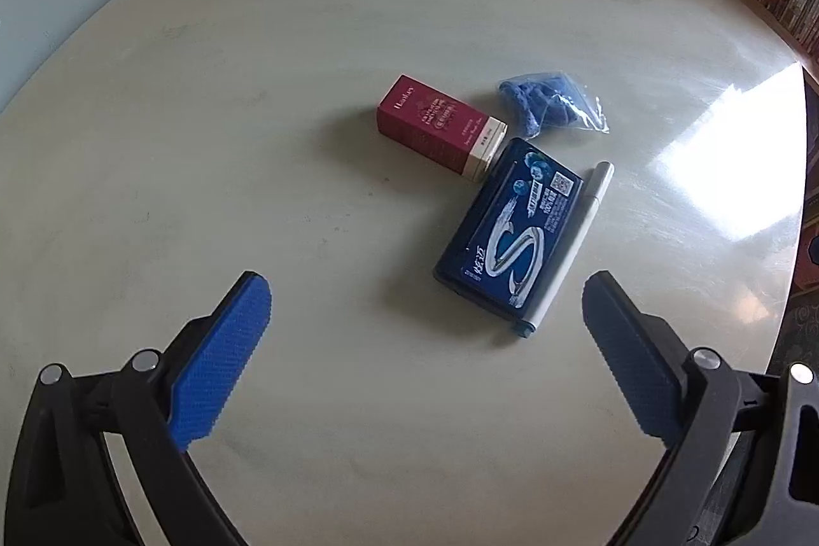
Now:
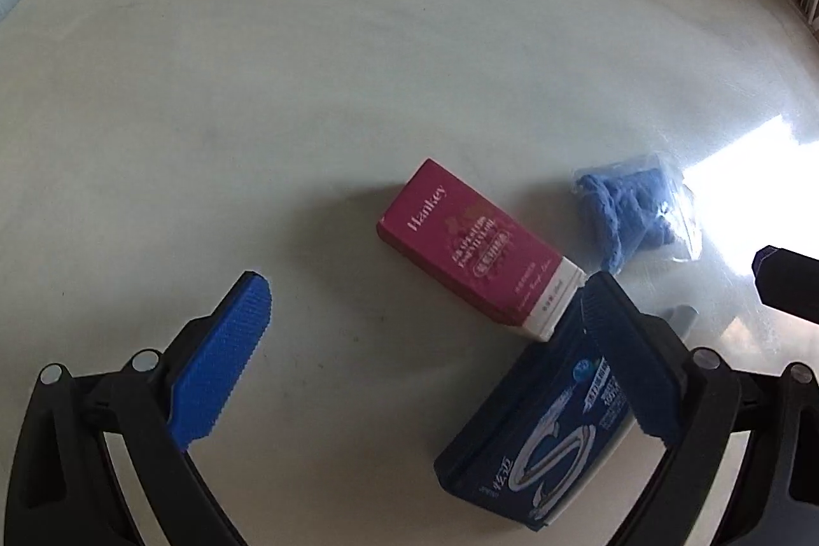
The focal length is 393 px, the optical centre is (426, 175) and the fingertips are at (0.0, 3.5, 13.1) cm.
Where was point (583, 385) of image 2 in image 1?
[523, 196]
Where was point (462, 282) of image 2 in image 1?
[429, 132]
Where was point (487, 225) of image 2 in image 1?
[439, 102]
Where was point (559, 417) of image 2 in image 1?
[511, 218]
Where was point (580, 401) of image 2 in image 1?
[523, 207]
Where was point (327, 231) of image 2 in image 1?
[344, 133]
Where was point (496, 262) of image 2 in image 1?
[448, 120]
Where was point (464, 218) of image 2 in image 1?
[427, 101]
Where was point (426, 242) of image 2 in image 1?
[405, 114]
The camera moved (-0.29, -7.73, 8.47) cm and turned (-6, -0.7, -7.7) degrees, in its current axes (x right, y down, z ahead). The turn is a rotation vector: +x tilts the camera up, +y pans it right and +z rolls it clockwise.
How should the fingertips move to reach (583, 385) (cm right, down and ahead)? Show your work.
Match in image 1: (523, 196)
Lens distortion: too large to triangulate
Estimated depth ≈ 11.5 cm
Right of the camera ≈ 5.5 cm
Down from the camera ≈ 7.3 cm
Offset = (right, down, depth) − fingertips = (5.5, 7.3, 11.5) − (0.0, 3.5, 13.1) = (5.5, 3.8, -1.6) cm
Is that point where the fingertips would close? no
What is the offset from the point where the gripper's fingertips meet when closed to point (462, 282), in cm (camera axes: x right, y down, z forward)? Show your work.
Match in image 1: (429, 132)
Lens distortion: small
Without the rotation = (429, 132) rotated by (6, 0.7, 7.7) degrees = (443, 91)
Disparity in y = 91 − 282 = -191 px
Pixels from centre = 91 − 175 = -84 px
Depth = (focal length × move down − pixels from centre × move ahead) / disparity = (393 × (-7.73) − (-84) × 8.47) / (-191) = (-3037.89 − (-711.48)) / (-191) = -2326.41 / (-191) = 12.2 cm
Right of the camera = (x − centre x) × depth / focal length = (462 − 426) × 12.2 / 393 = 1.1 cm
Down from the camera = (y − centre y) × depth / focal length = (282 − 175) × 12.2 / 393 = 3.3 cm
Offset = (right, down, depth) − fingertips = (1.1, 3.3, 12.2) − (0.0, 3.5, 13.1) = (1.1, -0.2, -0.9) cm
Is that point where the fingertips would close? yes
